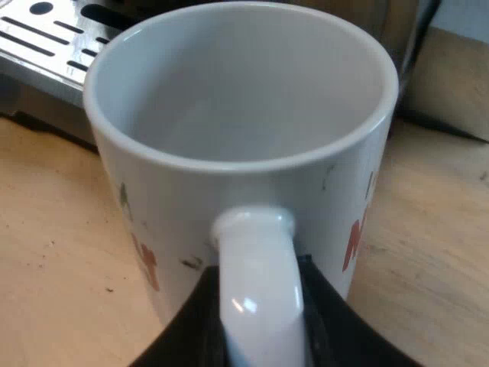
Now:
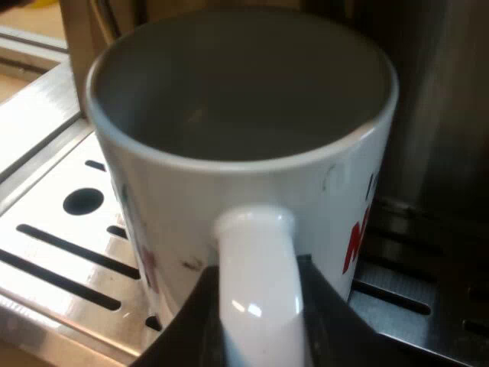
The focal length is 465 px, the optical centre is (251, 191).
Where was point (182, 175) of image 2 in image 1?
moved
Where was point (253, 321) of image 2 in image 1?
moved
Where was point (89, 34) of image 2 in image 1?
out of view
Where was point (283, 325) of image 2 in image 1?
moved
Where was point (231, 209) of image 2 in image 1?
moved
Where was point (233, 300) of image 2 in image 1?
moved
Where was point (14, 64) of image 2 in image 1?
out of view
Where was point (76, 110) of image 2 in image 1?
out of view
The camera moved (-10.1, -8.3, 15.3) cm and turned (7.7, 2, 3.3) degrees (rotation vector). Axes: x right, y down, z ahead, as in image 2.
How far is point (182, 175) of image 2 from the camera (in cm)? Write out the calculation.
Match in image 1: it moved, so can't triangulate
Depth ~ 10.2 cm
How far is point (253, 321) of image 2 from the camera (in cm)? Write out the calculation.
Match in image 1: it moved, so can't triangulate
Depth ~ 8.5 cm
